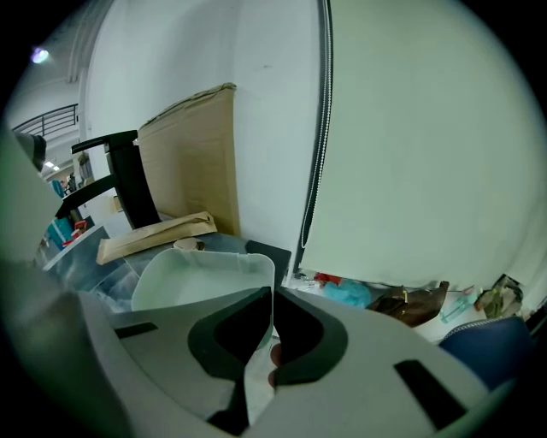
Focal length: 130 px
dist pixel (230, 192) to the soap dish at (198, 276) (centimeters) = 12.0
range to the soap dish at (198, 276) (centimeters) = 13.6
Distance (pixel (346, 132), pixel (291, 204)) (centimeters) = 26.3
